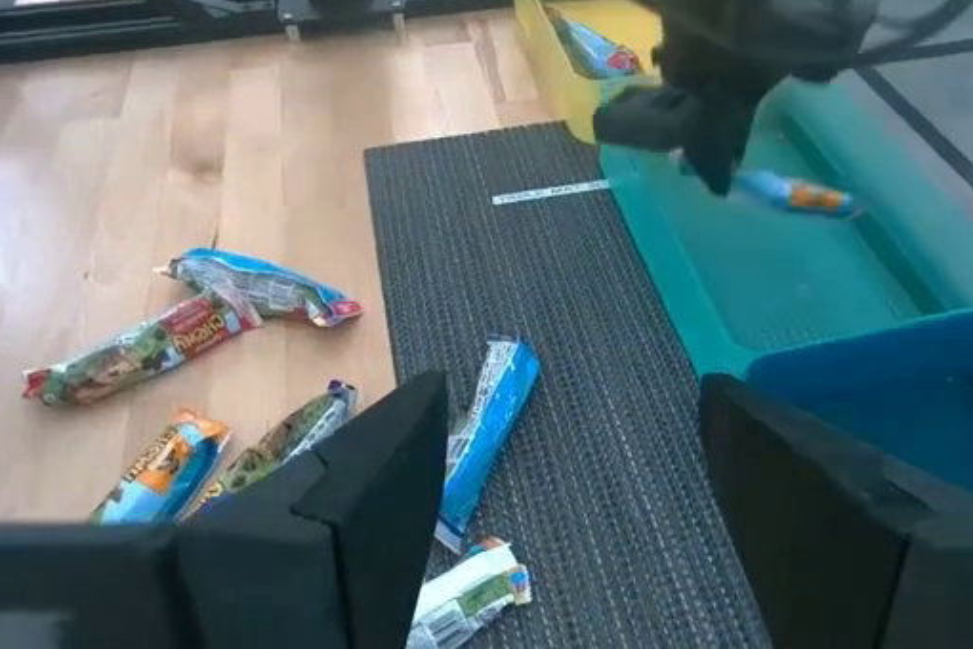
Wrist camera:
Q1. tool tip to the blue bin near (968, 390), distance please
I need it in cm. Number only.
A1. 38.8

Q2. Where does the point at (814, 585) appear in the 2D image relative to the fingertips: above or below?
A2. Below

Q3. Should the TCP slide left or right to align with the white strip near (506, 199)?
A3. left

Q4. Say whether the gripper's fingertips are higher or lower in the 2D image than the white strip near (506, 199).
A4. Lower

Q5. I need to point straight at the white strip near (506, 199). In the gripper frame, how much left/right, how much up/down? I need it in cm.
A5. left: 2.0, down: 3.8

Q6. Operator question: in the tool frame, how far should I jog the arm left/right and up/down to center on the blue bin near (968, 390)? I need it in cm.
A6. right: 27.3, down: 12.9

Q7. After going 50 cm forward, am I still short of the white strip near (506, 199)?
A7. Nope

